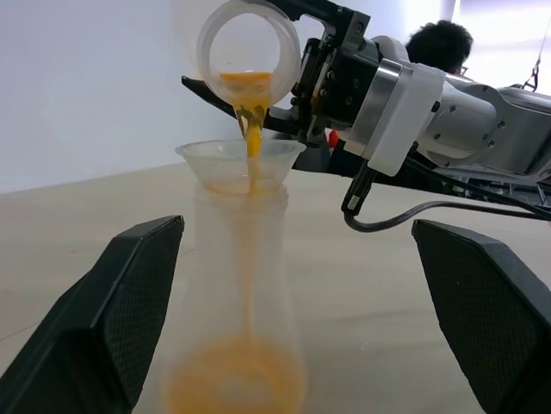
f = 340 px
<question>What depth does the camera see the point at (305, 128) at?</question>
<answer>Approximately 0.21 m</answer>
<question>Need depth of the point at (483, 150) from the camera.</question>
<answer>Approximately 0.21 m</answer>
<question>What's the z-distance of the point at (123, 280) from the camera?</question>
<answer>Approximately 0.06 m</answer>
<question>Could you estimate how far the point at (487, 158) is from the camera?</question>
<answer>Approximately 0.21 m</answer>
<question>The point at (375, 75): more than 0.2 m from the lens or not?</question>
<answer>Nope</answer>
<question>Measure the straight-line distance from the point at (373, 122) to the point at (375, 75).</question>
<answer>Approximately 0.02 m</answer>
